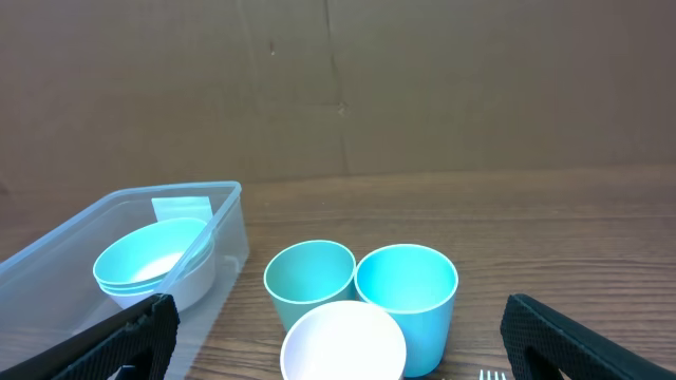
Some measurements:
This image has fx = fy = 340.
What's the sideways correction so the jaws line up with the teal cup at (407, 280)?
Answer:
61 millimetres right.
How far do I need to slide sideways to line up with the container at (55, 302)?
Answer:
292 millimetres left.
How far is it, along the gripper's heading, from the fingertips to the container at (55, 302)?
Answer:
197 millimetres.
What is the depth gap between the gripper fingertips and the teal cup at (407, 280), along the approach direction only?
Answer:
165 millimetres.
